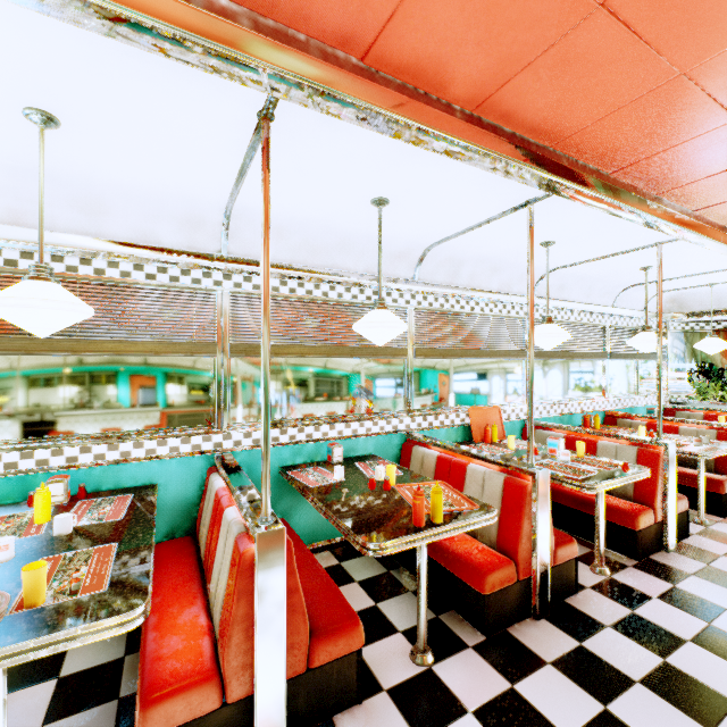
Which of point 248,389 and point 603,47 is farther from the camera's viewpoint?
point 248,389

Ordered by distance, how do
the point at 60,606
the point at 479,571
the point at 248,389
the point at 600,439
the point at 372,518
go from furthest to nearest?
the point at 600,439
the point at 248,389
the point at 479,571
the point at 372,518
the point at 60,606

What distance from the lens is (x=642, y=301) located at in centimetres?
630

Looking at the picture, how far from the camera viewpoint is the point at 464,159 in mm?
2037

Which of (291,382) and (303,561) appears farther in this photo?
(291,382)

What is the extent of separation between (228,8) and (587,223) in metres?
3.09

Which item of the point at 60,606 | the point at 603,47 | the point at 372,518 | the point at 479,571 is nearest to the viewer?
the point at 60,606

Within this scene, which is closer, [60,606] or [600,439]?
[60,606]

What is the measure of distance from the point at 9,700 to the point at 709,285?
28.7 feet

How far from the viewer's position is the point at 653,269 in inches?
189

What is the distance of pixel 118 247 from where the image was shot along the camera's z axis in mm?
2707

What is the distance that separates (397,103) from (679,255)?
424 centimetres

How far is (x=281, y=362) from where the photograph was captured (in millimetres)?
3457

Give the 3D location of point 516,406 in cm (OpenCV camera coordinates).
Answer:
(208, 58, 495)

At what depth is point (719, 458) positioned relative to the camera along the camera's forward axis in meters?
4.67

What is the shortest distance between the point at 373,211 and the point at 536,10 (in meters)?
1.68

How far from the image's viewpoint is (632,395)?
6.45 m

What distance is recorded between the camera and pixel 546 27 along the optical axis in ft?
4.79

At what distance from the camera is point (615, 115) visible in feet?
6.49

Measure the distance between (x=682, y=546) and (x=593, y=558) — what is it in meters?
1.07

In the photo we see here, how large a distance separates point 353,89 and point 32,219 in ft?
7.91

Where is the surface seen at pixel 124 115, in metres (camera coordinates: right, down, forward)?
(-1.19, -1.24, 1.81)

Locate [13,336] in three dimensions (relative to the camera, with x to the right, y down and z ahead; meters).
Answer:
(-2.46, -0.19, 2.55)
